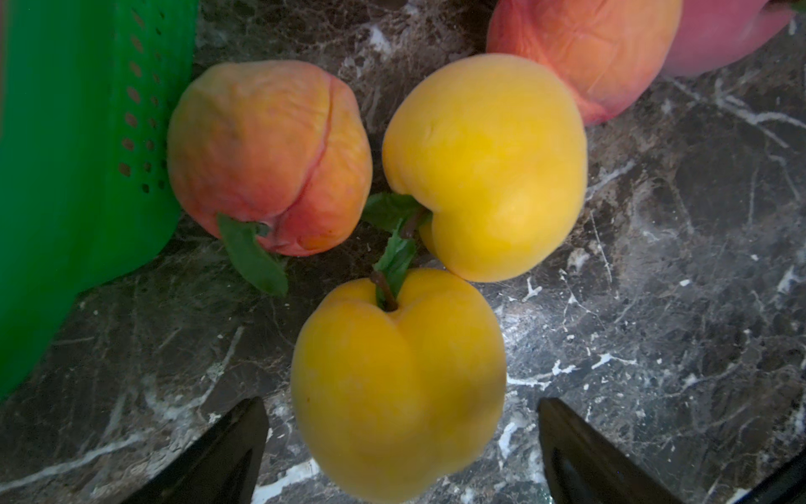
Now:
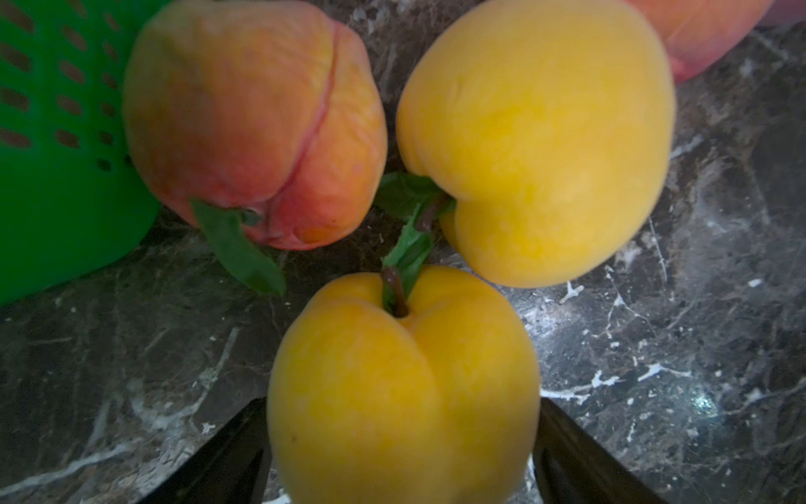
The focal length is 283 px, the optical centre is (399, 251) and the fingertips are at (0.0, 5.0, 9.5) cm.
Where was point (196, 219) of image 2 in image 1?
[219, 231]
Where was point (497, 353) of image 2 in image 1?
[470, 339]
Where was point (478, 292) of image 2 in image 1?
[453, 287]
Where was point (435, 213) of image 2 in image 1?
[416, 224]
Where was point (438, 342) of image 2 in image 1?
[420, 330]
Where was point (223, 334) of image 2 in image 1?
[229, 332]
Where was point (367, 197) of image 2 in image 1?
[357, 213]
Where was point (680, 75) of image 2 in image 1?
[604, 115]
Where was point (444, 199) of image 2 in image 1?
[423, 213]
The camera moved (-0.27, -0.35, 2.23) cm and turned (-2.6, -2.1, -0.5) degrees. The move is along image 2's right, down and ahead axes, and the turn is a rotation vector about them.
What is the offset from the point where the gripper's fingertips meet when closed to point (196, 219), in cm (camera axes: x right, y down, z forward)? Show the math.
Match in image 1: (219, 231)
Lens distortion: small
With the camera's turn undone = (219, 231) rotated by (2.6, 2.1, 0.5) degrees = (233, 217)
Parallax in x = 233 - 196 = 37 px
Pixels from centre = 233 - 399 = -166 px
Depth = (focal length * move right - pixels from centre * move ahead) / parallax = (283 * (-0.27) - (-166) * 2.23) / 37 = (-76.41 - (-370.18)) / 37 = 293.77 / 37 = 7.9 cm
Right of the camera = (x - centre x) * depth / focal length = (196 - 399) * 7.9 / 283 = -5.7 cm
Down from the camera = (y - centre y) * depth / focal length = (219 - 251) * 7.9 / 283 = -0.9 cm
Offset = (right, down, depth) - fingertips = (-5.7, -0.9, 7.9) - (0.0, 5.0, 9.5) = (-5.7, -5.9, -1.6) cm
Would closing now pinch that exact spot? no
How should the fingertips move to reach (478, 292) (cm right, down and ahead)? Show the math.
Match in image 1: (453, 287)
Lens distortion: small
With the camera's turn undone = (453, 287) rotated by (2.6, 2.1, 0.5) degrees = (463, 275)
Parallax in y = 275 - 292 = -17 px
Pixels from centre = 275 - 251 = 24 px
Depth = (focal length * move down - pixels from centre * move ahead) / parallax = (283 * (-0.35) - 24 * 2.23) / (-17) = (-99.05 - 53.52) / (-17) = -152.57 / (-17) = 9.0 cm
Right of the camera = (x - centre x) * depth / focal length = (478 - 399) * 9.0 / 283 = 2.5 cm
Down from the camera = (y - centre y) * depth / focal length = (292 - 251) * 9.0 / 283 = 1.3 cm
Offset = (right, down, depth) - fingertips = (2.5, 1.3, 9.0) - (0.0, 5.0, 9.5) = (2.5, -3.7, -0.5) cm
Would closing now pinch that exact spot? no
